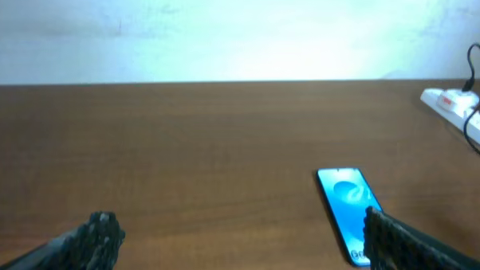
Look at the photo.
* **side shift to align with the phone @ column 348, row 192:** Right 0.158 meters
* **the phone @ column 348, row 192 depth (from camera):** 0.395 meters
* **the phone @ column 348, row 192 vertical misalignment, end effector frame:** Down 0.182 meters
